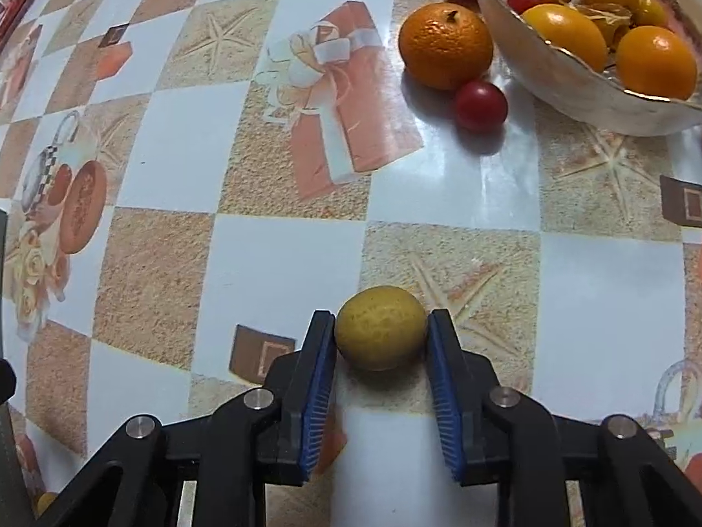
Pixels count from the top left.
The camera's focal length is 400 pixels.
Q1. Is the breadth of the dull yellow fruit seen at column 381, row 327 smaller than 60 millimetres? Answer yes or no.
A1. Yes

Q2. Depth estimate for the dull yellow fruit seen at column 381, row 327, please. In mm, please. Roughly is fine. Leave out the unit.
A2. 108

